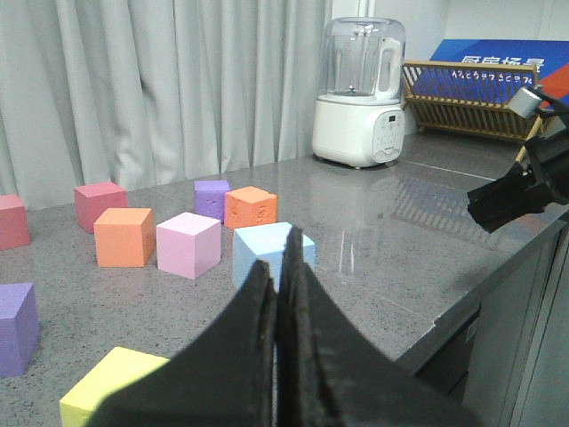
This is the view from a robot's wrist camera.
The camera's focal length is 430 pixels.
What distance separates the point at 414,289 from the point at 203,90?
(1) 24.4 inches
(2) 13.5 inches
1
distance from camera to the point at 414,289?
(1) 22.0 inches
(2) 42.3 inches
1
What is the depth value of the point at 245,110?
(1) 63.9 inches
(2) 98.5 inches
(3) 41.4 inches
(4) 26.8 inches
3
